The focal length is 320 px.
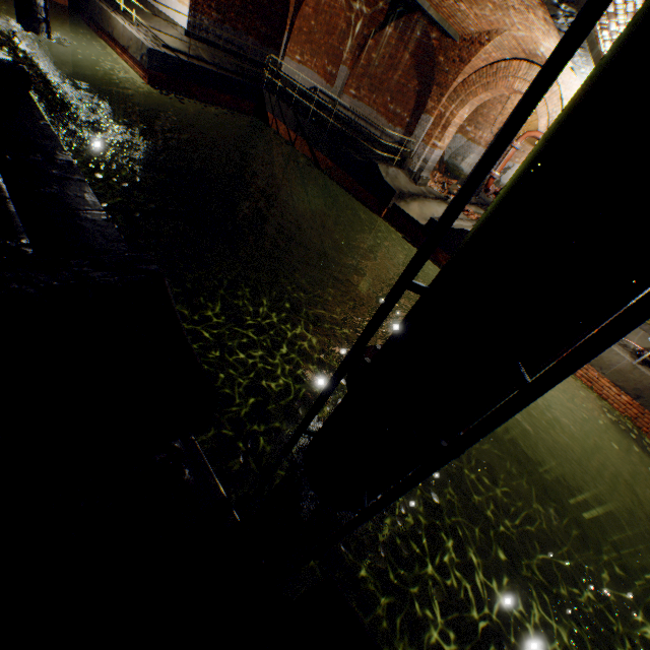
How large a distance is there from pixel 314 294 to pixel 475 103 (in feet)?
30.1

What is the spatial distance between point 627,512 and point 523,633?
14.5 ft

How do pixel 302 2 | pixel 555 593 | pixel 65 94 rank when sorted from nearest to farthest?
1. pixel 555 593
2. pixel 302 2
3. pixel 65 94

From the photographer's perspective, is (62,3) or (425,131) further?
(62,3)

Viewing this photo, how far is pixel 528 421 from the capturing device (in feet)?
33.8

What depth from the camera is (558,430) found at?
977cm

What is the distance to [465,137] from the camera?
54.0 feet

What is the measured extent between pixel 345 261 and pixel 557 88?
859 centimetres

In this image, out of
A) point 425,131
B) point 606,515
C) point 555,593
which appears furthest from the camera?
point 425,131

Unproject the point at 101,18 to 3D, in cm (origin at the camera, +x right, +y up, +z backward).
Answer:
(-961, 1315, -1395)

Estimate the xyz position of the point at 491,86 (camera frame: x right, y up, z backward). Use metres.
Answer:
(5.63, 8.08, -11.02)

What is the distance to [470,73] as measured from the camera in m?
11.2

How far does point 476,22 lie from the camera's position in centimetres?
902

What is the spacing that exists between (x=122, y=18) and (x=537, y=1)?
52.4ft

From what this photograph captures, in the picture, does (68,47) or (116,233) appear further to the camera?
(68,47)

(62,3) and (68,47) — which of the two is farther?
(68,47)

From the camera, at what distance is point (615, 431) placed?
881 cm

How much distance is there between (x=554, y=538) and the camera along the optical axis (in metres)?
9.42

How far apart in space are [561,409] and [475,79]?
11.2m

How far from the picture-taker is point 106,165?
14086 mm

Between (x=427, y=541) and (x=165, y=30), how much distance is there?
21.2 meters

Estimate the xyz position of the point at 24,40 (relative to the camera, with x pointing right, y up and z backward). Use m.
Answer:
(-10.34, 9.81, -11.20)

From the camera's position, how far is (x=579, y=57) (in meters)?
6.17
